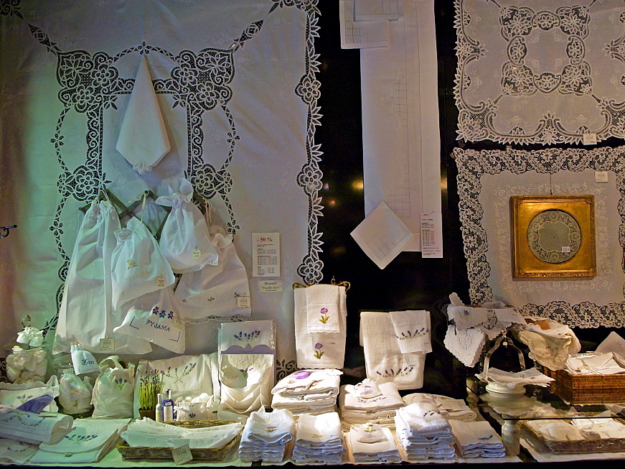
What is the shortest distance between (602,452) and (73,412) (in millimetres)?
2887

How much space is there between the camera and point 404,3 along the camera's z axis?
3205 mm

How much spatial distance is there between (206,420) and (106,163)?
171cm

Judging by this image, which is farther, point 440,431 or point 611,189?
point 611,189

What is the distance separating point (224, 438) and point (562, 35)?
317 centimetres

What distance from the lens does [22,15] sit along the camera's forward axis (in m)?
3.25

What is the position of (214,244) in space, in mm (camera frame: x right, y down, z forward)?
(-594, 61, 2996)

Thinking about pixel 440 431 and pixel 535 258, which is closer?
pixel 440 431

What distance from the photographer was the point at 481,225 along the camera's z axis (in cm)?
311

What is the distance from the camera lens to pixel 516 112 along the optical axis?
3129 millimetres

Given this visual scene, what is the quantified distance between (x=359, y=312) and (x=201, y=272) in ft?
3.32

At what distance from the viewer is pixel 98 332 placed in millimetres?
2983

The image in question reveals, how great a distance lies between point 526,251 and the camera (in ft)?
10.1

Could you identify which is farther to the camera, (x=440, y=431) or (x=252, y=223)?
(x=252, y=223)

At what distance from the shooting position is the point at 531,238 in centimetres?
309

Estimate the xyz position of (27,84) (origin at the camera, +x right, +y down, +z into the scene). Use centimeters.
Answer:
(-185, -98, 325)

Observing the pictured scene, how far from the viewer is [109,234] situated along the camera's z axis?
3.01 metres

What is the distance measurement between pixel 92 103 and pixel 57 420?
1915 mm

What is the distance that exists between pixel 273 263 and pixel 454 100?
1.56 m

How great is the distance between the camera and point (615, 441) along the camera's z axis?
2.39 m

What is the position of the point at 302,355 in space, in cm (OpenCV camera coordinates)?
(-6, 74, 302)
